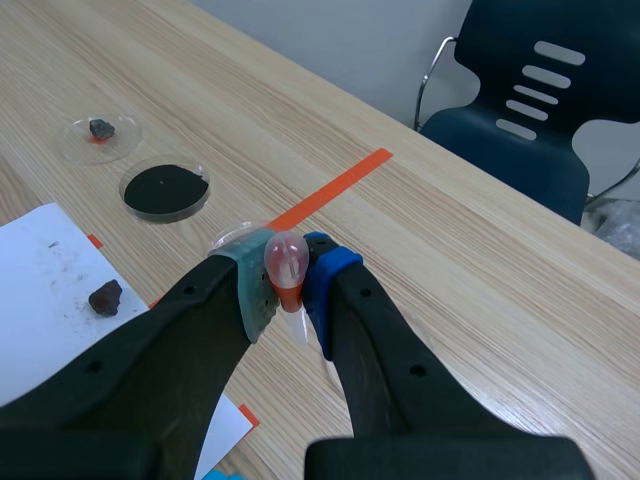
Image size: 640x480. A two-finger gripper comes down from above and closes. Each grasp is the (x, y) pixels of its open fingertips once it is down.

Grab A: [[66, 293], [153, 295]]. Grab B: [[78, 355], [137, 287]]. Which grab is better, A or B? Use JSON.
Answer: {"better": "A", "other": "slips"}

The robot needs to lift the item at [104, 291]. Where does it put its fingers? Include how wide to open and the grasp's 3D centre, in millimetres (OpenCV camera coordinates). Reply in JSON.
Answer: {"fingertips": [[81, 319], [136, 286]], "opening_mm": 47, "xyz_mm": [-180, 54, 323]}

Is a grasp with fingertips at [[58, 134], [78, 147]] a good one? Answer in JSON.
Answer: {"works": false, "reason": "misses"}

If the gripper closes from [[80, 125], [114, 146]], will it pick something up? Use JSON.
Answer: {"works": true}

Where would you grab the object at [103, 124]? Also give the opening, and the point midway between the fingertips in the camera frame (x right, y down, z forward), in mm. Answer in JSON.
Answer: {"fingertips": [[78, 139], [128, 125]], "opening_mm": 55, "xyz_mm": [-257, -122, 449]}

